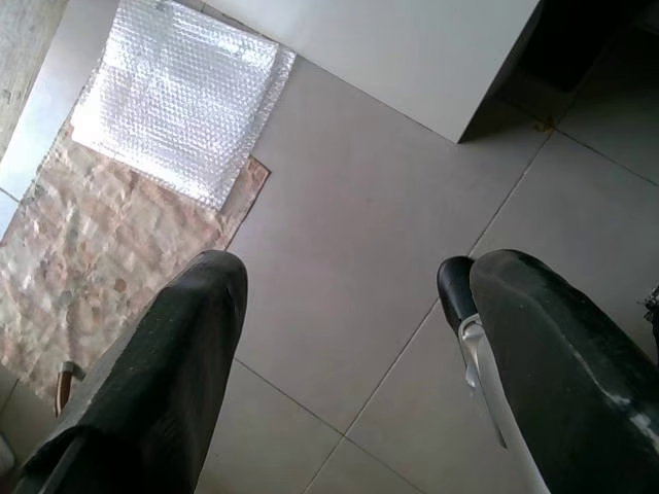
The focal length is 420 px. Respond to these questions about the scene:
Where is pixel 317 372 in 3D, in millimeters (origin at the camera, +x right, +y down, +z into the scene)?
(-25, 202, 685)

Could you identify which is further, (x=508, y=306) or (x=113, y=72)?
(x=113, y=72)

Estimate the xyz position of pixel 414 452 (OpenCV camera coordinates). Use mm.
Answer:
(129, 324, 664)

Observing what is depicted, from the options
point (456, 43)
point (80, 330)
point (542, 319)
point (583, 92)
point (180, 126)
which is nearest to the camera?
point (542, 319)

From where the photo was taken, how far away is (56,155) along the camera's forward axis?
2.473 feet

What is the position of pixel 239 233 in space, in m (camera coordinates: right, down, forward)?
(-0.154, -0.025, 0.687)

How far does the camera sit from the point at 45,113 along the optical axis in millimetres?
753

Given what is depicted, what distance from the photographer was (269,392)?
2.312 ft

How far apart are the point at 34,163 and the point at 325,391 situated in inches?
26.47

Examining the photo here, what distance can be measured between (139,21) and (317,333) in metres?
0.587

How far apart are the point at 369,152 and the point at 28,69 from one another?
648mm

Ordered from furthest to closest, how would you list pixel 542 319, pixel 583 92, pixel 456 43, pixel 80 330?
1. pixel 80 330
2. pixel 583 92
3. pixel 456 43
4. pixel 542 319

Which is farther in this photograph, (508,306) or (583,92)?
(583,92)

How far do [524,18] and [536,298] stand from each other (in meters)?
0.239

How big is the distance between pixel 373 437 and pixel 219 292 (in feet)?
2.209

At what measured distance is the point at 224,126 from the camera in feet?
2.183

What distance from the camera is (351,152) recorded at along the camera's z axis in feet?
2.102

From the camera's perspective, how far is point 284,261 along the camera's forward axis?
67.7 centimetres

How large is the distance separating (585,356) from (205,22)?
735 millimetres

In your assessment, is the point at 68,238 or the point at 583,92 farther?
the point at 68,238

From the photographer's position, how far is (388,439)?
0.671m

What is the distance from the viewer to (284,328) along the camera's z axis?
68.8 cm

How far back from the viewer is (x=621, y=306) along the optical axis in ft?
1.928
